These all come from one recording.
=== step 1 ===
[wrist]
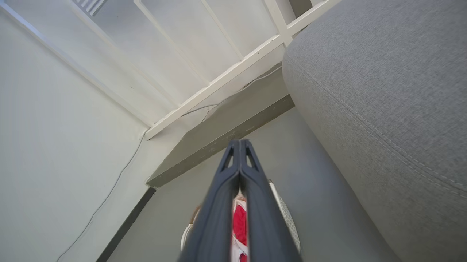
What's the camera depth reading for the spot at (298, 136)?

Measured from the camera, the spot at (298, 136) is 665 mm away.

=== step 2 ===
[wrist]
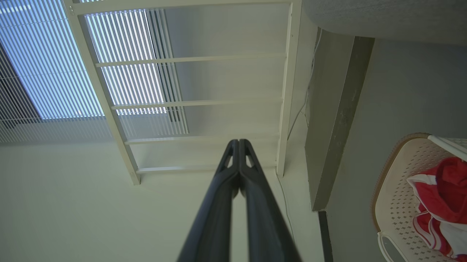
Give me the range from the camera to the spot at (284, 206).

The camera is separated from the spot at (284, 206) by 1001 mm.

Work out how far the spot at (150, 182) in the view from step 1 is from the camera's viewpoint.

From where the picture was taken, the spot at (150, 182) in the view from step 1 is about 1003 mm away.

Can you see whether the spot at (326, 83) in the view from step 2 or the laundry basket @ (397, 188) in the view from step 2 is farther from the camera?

Of the spot at (326, 83) in the view from step 2 and the laundry basket @ (397, 188) in the view from step 2, the one sitting further away is the spot at (326, 83) in the view from step 2.

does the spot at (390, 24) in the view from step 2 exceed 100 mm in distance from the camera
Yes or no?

Yes.

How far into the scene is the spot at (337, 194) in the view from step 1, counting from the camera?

The spot at (337, 194) in the view from step 1 lies at roughly 462 mm from the camera.

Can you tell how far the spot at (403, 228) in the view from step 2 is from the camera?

Measured from the camera, the spot at (403, 228) in the view from step 2 is 417 mm away.

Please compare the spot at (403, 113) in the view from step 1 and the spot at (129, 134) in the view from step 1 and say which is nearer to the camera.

Of the spot at (403, 113) in the view from step 1 and the spot at (129, 134) in the view from step 1, the shallower in depth is the spot at (403, 113) in the view from step 1.

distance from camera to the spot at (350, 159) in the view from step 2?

Measured from the camera, the spot at (350, 159) in the view from step 2 is 761 mm away.

